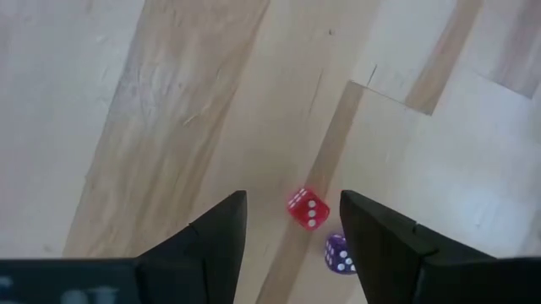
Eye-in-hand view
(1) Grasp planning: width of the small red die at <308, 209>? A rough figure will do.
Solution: 18 mm
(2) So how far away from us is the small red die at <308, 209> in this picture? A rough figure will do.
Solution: 124 mm
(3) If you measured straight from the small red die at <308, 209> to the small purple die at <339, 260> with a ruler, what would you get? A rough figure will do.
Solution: 25 mm
